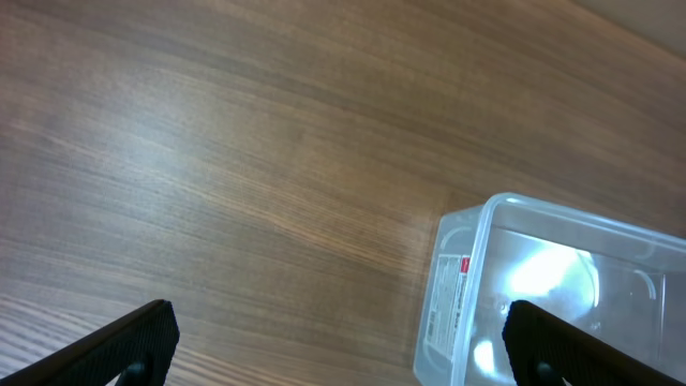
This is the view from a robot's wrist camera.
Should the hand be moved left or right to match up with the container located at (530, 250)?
right
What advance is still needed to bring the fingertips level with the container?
~23.6 cm
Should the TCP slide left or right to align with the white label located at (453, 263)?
right
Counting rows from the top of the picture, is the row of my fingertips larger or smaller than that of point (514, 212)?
larger
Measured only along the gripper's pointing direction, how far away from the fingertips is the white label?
~16.0 cm
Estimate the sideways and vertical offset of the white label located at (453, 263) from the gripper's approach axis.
9.1 cm right / 10.4 cm down
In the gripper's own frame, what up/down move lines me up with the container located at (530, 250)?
14.4 cm down
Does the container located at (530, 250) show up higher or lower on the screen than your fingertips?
higher
